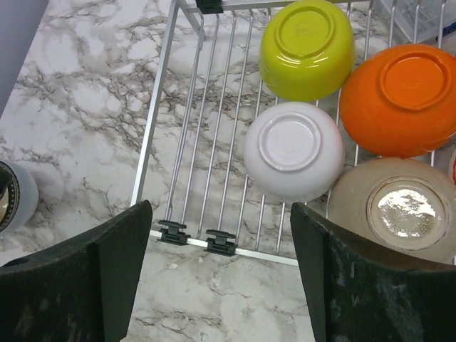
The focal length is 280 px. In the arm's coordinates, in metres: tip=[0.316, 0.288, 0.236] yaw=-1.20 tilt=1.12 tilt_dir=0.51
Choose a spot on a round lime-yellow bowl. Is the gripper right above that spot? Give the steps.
Round lime-yellow bowl: at (308, 47)
Spot straight below the gripper: (275, 226)
Gap right in the image ≈ 0.056 m
Gap up in the image ≈ 0.174 m
Image right, in the arm's axes = (cos(yaw), sin(yaw)) = (cos(-1.20), sin(-1.20)) = (0.362, -0.932)
Image up, in the arm's axes = (-sin(yaw), cos(yaw)) = (0.932, 0.362)
Move = gap right × image right + gap up × image up = 0.056 × (0.362, -0.932) + 0.174 × (0.932, 0.362) = (0.182, 0.011) m
Goal = tip + move = (0.316, 0.288) + (0.182, 0.011) = (0.498, 0.299) m
Length of the move = √(0.182² + 0.011²) = 0.182 m
Lined up (within 0.02 m)? 0.182 ≥ 0.02, so no
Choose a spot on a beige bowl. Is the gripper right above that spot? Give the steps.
Beige bowl: at (399, 210)
Spot straight below the gripper: (275, 226)
Gap right in the image ≈ 0.114 m
Gap up in the image ≈ 0.005 m
Image right, in the arm's axes = (cos(yaw), sin(yaw)) = (cos(-1.20), sin(-1.20)) = (0.362, -0.932)
Image up, in the arm's axes = (-sin(yaw), cos(yaw)) = (0.932, 0.362)
Move = gap right × image right + gap up × image up = 0.114 × (0.362, -0.932) + 0.005 × (0.932, 0.362) = (0.046, -0.104) m
Goal = tip + move = (0.316, 0.288) + (0.046, -0.104) = (0.362, 0.184) m
Length of the move = √(0.046² + (-0.104)²) = 0.114 m
Lined up (within 0.02 m)? 0.114 ≥ 0.02, so no
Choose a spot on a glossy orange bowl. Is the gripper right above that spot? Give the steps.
Glossy orange bowl: at (399, 99)
Spot straight below the gripper: (275, 226)
Gap right in the image ≈ 0.128 m
Gap up in the image ≈ 0.103 m
Image right, in the arm's axes = (cos(yaw), sin(yaw)) = (cos(-1.20), sin(-1.20)) = (0.362, -0.932)
Image up, in the arm's axes = (-sin(yaw), cos(yaw)) = (0.932, 0.362)
Move = gap right × image right + gap up × image up = 0.128 × (0.362, -0.932) + 0.103 × (0.932, 0.362) = (0.142, -0.082) m
Goal = tip + move = (0.316, 0.288) + (0.142, -0.082) = (0.458, 0.206) m
Length of the move = √(0.142² + (-0.082)²) = 0.164 m
Lined up (within 0.02 m)? 0.164 ≥ 0.02, so no
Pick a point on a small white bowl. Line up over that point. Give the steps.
Small white bowl: at (293, 149)
Spot straight below the gripper: (275, 226)
Gap right in the image ≈ 0.034 m
Gap up in the image ≈ 0.067 m
Image right, in the arm's axes = (cos(yaw), sin(yaw)) = (cos(-1.20), sin(-1.20)) = (0.362, -0.932)
Image up, in the arm's axes = (-sin(yaw), cos(yaw)) = (0.932, 0.362)
Move = gap right × image right + gap up × image up = 0.034 × (0.362, -0.932) + 0.067 × (0.932, 0.362) = (0.075, -0.007) m
Goal = tip + move = (0.316, 0.288) + (0.075, -0.007) = (0.391, 0.281) m
Length of the move = √(0.075² + (-0.007)²) = 0.075 m
Lined up to begin with (within 0.02 m)? 0.075 ≥ 0.02, so no
